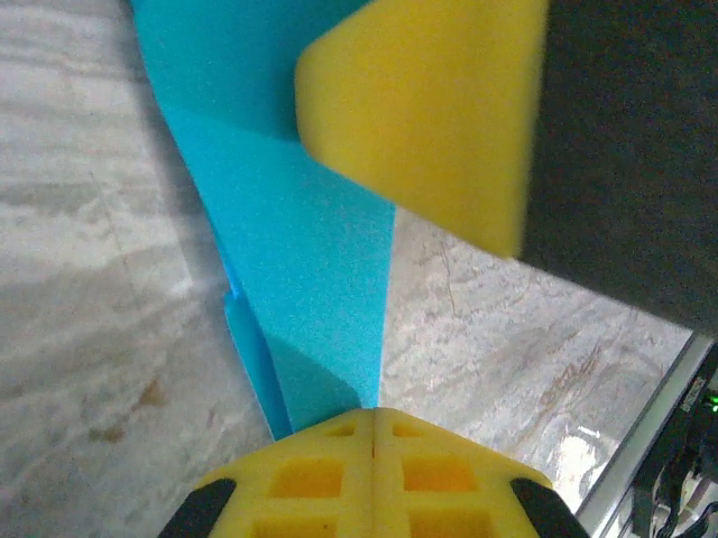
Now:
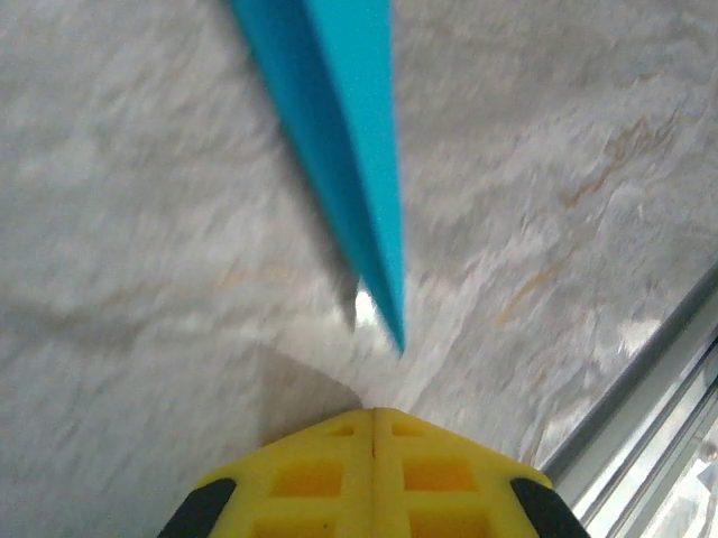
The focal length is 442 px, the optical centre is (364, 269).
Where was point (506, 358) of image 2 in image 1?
out of view
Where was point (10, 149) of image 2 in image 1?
out of view
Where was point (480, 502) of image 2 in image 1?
on the gripper
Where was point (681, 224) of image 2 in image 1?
[600, 420]
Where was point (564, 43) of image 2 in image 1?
[511, 347]
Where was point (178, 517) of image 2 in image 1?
on the gripper
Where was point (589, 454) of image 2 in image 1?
out of view
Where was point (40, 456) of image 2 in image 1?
out of view
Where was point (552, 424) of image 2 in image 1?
out of view
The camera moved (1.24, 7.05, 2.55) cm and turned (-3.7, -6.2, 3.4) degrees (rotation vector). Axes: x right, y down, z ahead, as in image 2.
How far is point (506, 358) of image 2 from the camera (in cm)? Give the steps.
Same point in image 1: out of view, so can't triangulate
Depth ≈ 12.1 cm
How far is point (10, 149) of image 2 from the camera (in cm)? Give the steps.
Same point in image 1: out of view, so can't triangulate
Depth ≈ 5.2 cm
